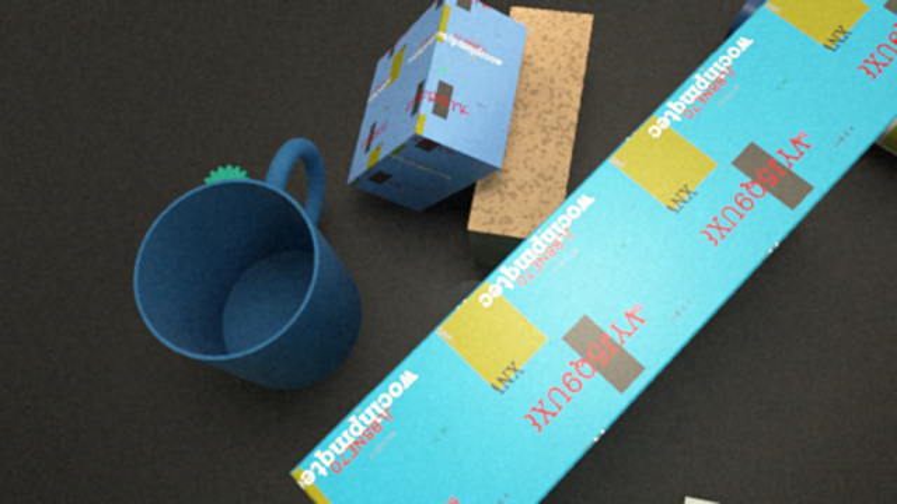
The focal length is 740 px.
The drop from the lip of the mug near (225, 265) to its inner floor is 9.3 centimetres.
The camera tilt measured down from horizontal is 71 deg.
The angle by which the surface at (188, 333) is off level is 89 deg.
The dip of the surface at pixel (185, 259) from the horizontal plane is 89 deg.
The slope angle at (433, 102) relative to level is 34 deg.
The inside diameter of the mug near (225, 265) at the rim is 8.0 centimetres.
